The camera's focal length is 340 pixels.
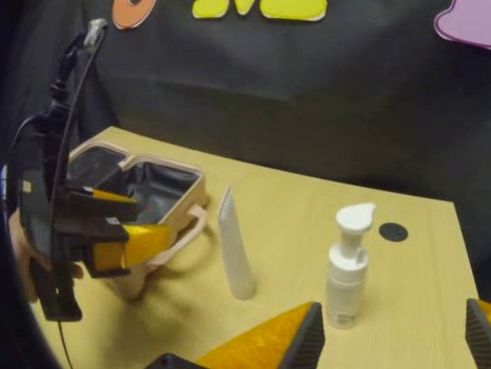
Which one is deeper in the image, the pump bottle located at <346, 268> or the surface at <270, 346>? the pump bottle located at <346, 268>
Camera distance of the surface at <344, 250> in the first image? about 35.1 centimeters
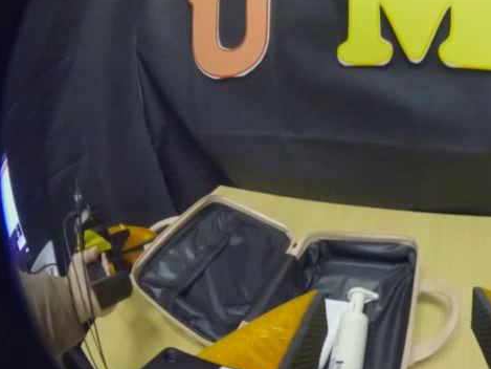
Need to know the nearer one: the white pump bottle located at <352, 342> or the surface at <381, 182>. the white pump bottle located at <352, 342>
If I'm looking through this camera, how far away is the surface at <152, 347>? about 54.0 centimeters
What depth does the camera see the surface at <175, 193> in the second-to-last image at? about 66.7 centimeters
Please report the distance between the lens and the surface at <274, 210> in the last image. about 87.0 centimeters
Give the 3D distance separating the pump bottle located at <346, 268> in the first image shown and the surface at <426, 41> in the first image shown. about 49.3 centimeters
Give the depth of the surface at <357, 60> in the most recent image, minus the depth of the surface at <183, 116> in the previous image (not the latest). -22.0 centimeters
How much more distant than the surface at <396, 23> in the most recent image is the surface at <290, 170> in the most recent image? about 31.3 centimeters
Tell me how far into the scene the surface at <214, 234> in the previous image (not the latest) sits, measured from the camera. about 61.4 centimeters
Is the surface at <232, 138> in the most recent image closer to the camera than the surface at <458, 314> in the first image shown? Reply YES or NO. NO
